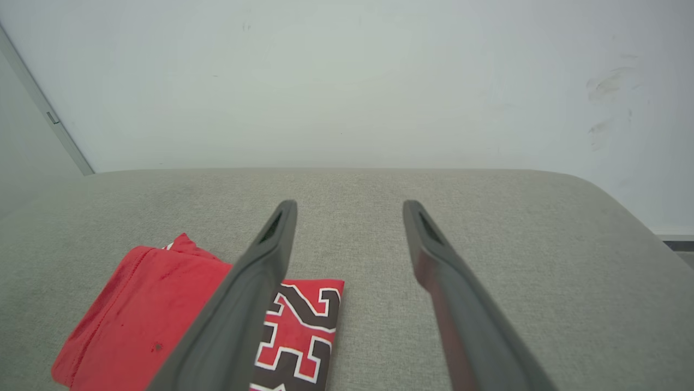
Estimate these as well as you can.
Ranking the spot at pixel 398,29 and the garment @ 156,321 by distance from the camera, which comes out farther? Reply in plain English.
That's the spot at pixel 398,29.
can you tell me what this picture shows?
two dark gripper fingers reach over a grey surface with a red cloth item with black and white lettering on it, in front of a pale wall.
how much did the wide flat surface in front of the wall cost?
i can't tell what it cost from a photo.
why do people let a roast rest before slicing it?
resting helps the meat hold on to its juices when you cut it.
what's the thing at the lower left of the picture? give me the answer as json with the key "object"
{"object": "red cloth item, likely a garment"}
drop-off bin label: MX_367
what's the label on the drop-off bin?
the drop-off bin label is MX_367.
